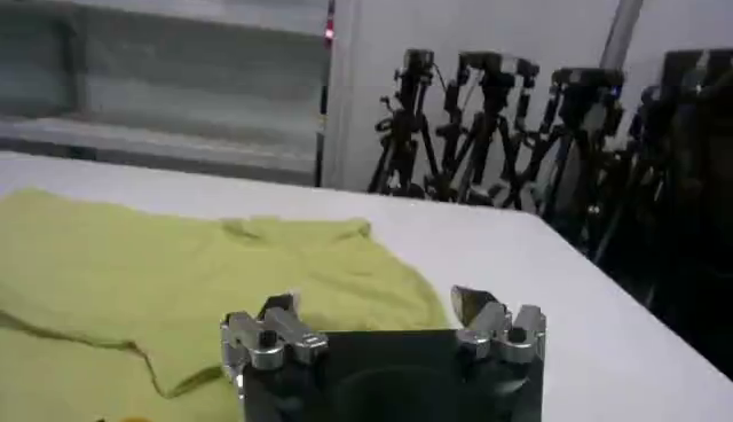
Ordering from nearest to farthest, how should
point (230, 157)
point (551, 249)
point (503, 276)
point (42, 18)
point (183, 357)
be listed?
point (183, 357) → point (503, 276) → point (551, 249) → point (230, 157) → point (42, 18)

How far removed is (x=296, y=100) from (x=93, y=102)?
74.3 centimetres

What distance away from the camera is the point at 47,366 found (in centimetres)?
23.5

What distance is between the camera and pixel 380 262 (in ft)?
1.391

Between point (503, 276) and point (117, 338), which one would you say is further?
point (503, 276)

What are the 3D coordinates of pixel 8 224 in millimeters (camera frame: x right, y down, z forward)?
(-383, 6, 396)

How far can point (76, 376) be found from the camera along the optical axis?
0.759 ft

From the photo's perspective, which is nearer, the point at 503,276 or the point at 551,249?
the point at 503,276

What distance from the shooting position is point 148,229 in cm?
42.6

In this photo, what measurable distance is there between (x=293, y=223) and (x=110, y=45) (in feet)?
4.309

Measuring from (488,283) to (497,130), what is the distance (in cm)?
94.5

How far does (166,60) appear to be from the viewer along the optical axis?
1.326 m

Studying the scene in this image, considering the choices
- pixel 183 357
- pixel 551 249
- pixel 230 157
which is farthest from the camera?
pixel 230 157

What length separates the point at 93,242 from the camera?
0.383 m

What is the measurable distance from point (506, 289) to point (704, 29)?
1812 mm

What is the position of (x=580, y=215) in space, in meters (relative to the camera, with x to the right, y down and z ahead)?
(0.677, -0.011, 1.223)

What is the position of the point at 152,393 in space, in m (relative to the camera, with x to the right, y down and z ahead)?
(-0.133, 0.107, 0.229)

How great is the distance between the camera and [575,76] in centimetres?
115.2

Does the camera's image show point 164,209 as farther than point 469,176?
No

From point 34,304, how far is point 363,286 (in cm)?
26.3

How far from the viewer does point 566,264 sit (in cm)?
48.5

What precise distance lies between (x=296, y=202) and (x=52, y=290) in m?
0.311

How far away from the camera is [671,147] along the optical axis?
1.131 meters
